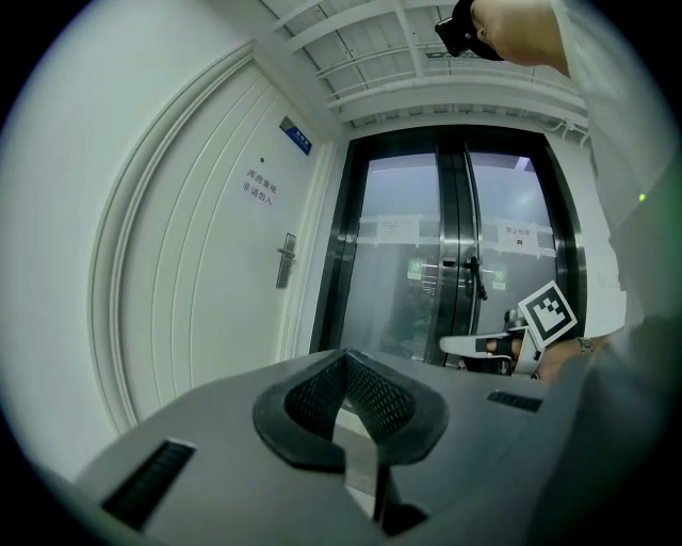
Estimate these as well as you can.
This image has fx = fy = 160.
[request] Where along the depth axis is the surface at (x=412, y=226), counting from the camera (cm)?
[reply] 110.0 cm
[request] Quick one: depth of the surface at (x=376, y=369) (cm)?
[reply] 7.9 cm
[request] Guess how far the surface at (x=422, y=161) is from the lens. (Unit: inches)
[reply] 45.0 in
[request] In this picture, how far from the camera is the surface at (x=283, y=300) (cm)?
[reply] 97.1 cm
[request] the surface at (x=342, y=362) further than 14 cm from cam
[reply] nope
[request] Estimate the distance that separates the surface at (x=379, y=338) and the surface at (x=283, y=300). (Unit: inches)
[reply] 28.2 in
